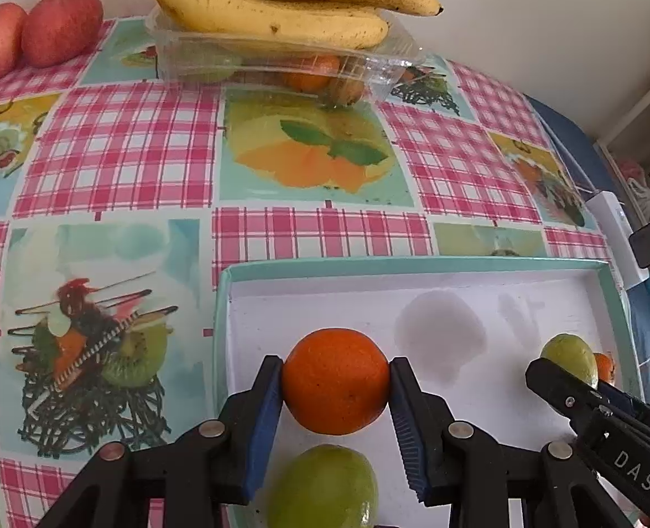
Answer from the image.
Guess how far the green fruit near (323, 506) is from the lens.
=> Roughly 9.1 centimetres.
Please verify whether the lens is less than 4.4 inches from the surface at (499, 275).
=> No.
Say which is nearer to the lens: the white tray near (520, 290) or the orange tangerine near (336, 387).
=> The orange tangerine.
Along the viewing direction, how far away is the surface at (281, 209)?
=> Roughly 17.4 centimetres.
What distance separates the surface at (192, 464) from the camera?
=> Roughly 6.6 centimetres.
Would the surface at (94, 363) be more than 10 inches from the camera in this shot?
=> No.
